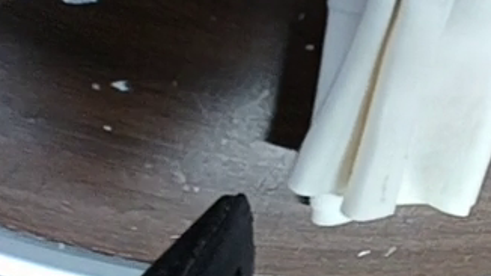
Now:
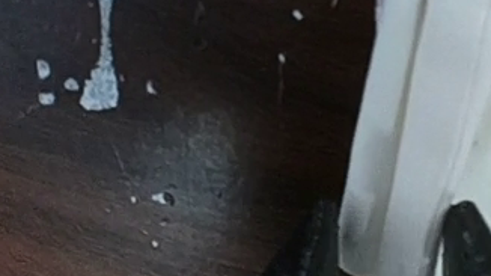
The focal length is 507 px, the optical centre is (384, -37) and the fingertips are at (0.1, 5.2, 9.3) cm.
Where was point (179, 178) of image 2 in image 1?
[140, 67]
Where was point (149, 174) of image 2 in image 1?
[113, 63]
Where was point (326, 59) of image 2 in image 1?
out of view
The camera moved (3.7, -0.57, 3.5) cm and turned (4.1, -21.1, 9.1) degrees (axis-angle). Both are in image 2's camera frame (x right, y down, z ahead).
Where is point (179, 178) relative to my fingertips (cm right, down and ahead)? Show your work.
In image 1: (140, 67)
Lens distortion: noticeable, but triangulation still works here
Corrected for the turn = (140, 67) rotated by (-4.1, 21.1, -9.1) degrees = (360, 115)
Shift in x = 360 - 179 = 181 px
Pixels from centre = 360 - 384 = -24 px
Depth = (focal length * move right - pixels from centre * move ahead) / shift = (507 * 3.7 - (-24) * 3.5) / 181 = (1875.9 - (-84)) / 181 = 1959.9 / 181 = 10.8 cm
Right of the camera ≈ -4.9 cm
Down from the camera ≈ 5.2 cm
Offset = (right, down, depth) - fingertips = (-4.9, 5.2, 10.8) - (0.1, 5.2, 9.3) = (-5.0, 0.0, 1.5) cm
Would closing now pinch that exact spot? no
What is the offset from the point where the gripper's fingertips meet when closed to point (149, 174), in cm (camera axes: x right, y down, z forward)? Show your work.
In image 1: (113, 63)
Lens distortion: noticeable, but triangulation still works here
Corrected for the turn = (113, 63) rotated by (-4.1, 21.1, -9.1) degrees = (338, 113)
Shift in x = 338 - 149 = 189 px
Pixels from centre = 338 - 384 = -46 px
Depth = (focal length * move right - pixels from centre * move ahead) / shift = (507 * 3.7 - (-46) * 3.5) / 189 = (1875.9 - (-161)) / 189 = 2036.9 / 189 = 10.8 cm
Right of the camera ≈ -5.8 cm
Down from the camera ≈ 5.1 cm
Offset = (right, down, depth) - fingertips = (-5.8, 5.1, 10.8) - (0.1, 5.2, 9.3) = (-5.9, -0.1, 1.5) cm
Would closing now pinch that exact spot? no
